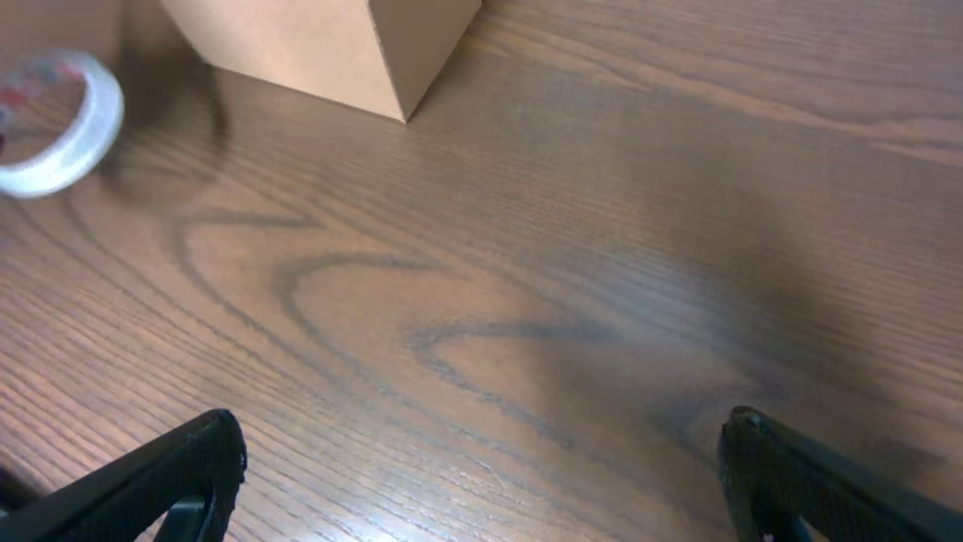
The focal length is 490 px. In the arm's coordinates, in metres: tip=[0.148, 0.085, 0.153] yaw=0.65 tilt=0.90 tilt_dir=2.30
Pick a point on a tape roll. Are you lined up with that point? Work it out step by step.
Tape roll: at (51, 170)
Spot straight below the gripper: (510, 488)
Offset right in the image ≈ -0.243 m
Offset up in the image ≈ 0.153 m
Image right, in the arm's axes = (cos(yaw), sin(yaw)) = (cos(0.65), sin(0.65)) = (0.796, 0.605)
Image up, in the arm's axes = (-sin(yaw), cos(yaw)) = (-0.605, 0.796)
Move = offset right * image right + offset up * image up = -0.243 * (0.796, 0.605) + 0.153 * (-0.605, 0.796) = (-0.286, -0.025) m
New position = tip + move = (0.148, 0.085) + (-0.286, -0.025) = (-0.138, 0.060) m
Distance to move = sqrt((-0.286)^2 + (-0.025)^2) = 0.287 m
Lined up (within 0.02 m)? 0.287 >= 0.02, so no
